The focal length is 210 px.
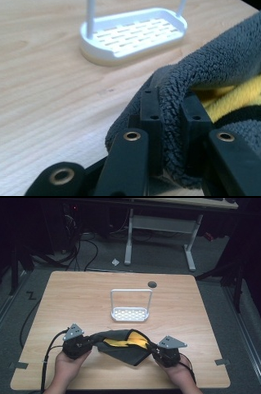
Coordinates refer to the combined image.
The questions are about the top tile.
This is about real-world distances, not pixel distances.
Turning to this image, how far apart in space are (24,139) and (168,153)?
0.140 m

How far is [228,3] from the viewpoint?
468mm

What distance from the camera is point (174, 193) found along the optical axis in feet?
0.548

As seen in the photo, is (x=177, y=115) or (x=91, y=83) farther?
(x=91, y=83)

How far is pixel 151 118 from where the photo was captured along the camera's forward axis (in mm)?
80

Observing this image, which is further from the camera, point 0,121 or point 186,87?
point 0,121

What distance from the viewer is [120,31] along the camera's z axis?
282 millimetres

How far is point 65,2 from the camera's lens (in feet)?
1.087

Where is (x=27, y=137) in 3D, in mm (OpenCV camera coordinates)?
(-86, 33, 180)

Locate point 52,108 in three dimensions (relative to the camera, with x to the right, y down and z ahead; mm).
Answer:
(-73, 10, 201)

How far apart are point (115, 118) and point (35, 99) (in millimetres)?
78

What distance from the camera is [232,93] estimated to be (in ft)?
0.452

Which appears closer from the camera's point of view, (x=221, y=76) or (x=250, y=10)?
(x=221, y=76)

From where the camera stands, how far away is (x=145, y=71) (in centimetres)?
25.7

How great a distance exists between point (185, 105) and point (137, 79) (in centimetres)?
16.2

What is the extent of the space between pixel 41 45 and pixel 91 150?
0.150 meters

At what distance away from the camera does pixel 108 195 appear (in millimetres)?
50
